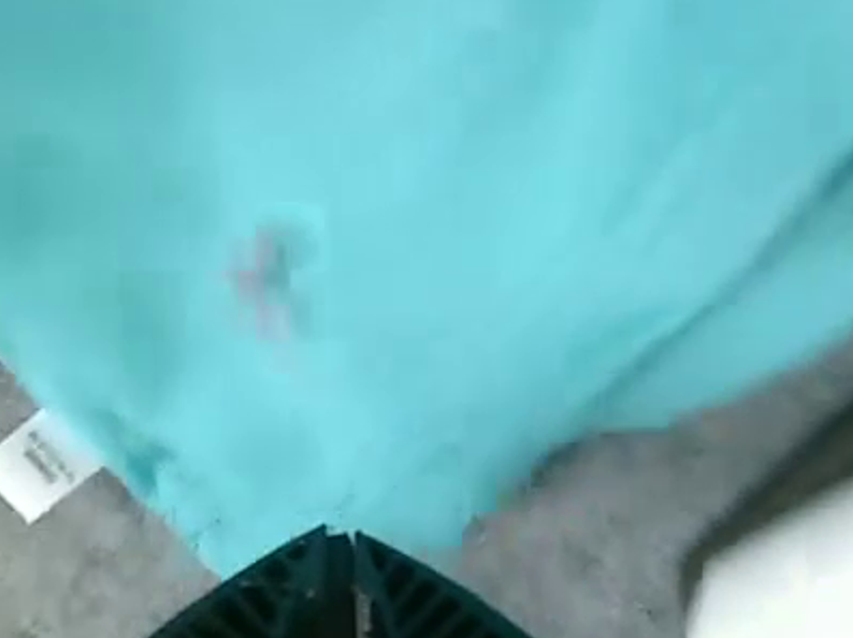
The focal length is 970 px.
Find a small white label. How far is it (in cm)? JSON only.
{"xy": [37, 465], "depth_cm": 20.5}
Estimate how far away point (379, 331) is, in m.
0.18
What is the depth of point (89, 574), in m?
0.22
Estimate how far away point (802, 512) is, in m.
0.17
